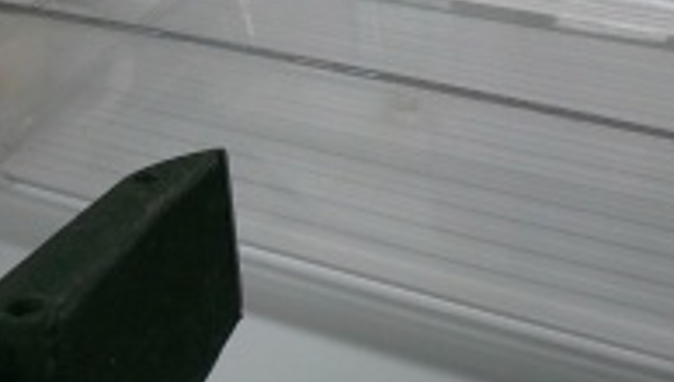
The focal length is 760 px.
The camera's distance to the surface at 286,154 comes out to 193 millimeters.
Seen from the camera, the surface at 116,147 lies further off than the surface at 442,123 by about 61 millimeters.
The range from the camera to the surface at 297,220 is 210 millimeters.
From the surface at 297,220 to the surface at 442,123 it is 62 millimeters.
